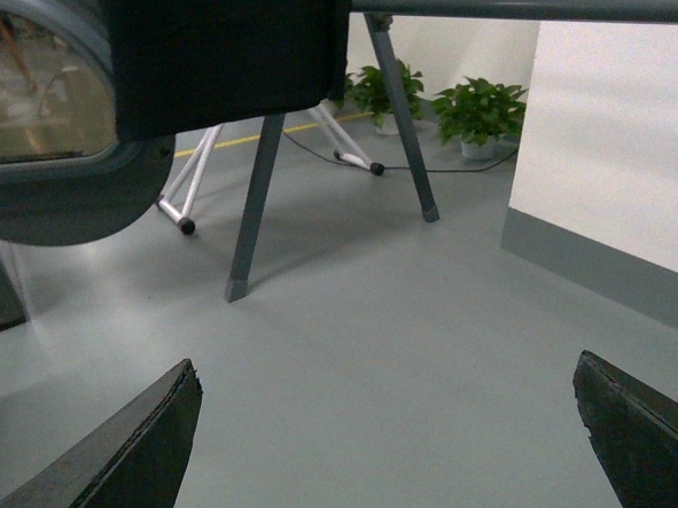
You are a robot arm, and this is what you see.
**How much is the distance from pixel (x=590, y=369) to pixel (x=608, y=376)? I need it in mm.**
Roughly 5 mm.

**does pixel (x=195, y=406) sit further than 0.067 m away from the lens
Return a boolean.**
true

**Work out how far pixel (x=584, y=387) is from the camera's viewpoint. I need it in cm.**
Maybe 9.5 cm.

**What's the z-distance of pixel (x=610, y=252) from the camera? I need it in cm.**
Looks like 98.6 cm.

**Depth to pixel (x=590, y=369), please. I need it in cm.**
Approximately 9.3 cm.

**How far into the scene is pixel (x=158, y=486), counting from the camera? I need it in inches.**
I'd estimate 3.2 in.

